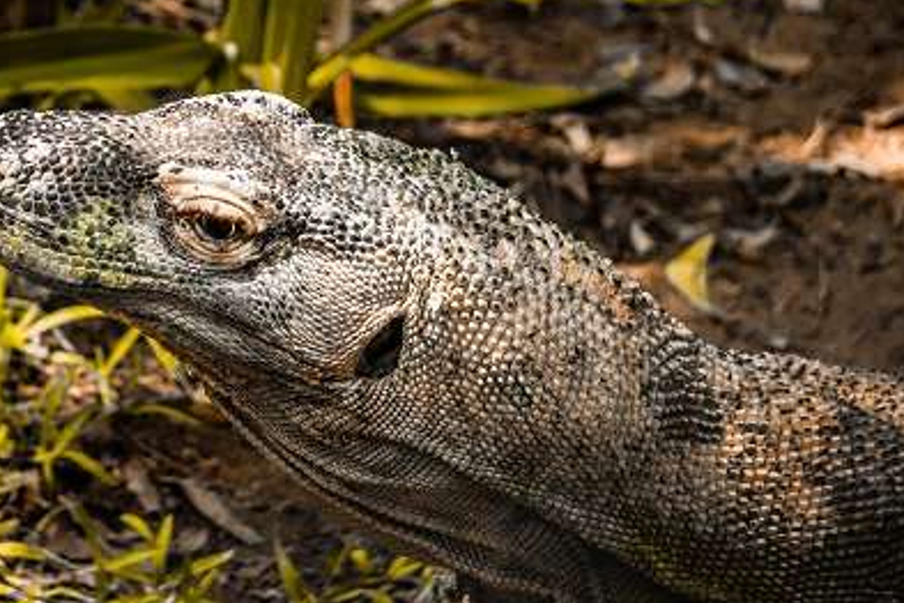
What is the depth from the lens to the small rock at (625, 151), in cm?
584.4
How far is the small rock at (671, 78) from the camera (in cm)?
609.8
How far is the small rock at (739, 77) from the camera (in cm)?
612.5
